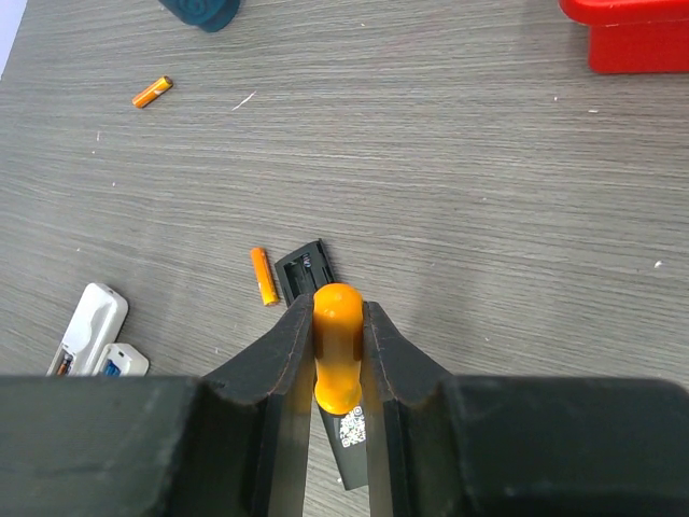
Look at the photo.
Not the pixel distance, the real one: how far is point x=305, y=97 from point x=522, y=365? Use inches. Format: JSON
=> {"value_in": 9.5}
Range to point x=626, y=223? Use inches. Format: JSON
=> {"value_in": 8.5}
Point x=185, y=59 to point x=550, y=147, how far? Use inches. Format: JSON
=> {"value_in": 13.0}
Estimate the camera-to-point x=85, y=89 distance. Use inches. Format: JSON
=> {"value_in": 17.9}
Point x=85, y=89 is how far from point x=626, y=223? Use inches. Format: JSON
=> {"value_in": 20.4}
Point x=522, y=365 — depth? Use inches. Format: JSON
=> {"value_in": 8.8}
